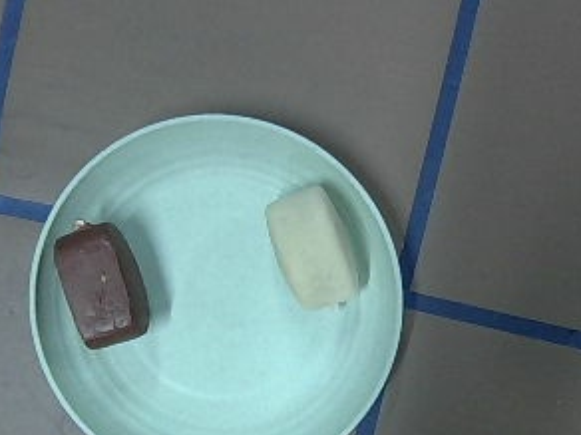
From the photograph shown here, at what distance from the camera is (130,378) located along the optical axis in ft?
1.694

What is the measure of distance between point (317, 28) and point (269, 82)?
0.039 metres

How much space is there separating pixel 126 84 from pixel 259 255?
0.394 ft

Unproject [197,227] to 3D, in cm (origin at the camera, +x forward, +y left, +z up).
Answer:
(51.9, 5.1, -0.6)

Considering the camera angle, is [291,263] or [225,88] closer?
[291,263]

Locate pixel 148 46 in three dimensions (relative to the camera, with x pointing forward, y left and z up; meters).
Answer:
(0.526, 0.078, 0.094)

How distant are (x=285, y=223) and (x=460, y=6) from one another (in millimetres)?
154

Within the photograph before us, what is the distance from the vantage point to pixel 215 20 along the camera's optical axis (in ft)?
1.719

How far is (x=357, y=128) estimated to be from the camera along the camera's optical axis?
51.7 centimetres

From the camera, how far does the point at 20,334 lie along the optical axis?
527 millimetres

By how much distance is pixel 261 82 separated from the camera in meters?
0.521

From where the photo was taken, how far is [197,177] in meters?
0.519

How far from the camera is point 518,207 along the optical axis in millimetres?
509

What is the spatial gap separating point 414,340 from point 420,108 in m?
0.129

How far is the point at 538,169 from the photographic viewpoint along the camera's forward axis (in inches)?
20.02

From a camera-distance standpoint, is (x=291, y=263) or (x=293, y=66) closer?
(x=291, y=263)

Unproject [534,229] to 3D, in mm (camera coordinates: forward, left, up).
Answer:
(508, -136, -6)

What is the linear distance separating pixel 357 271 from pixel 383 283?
0.017 m

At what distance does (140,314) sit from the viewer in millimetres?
488

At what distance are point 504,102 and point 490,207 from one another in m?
0.058
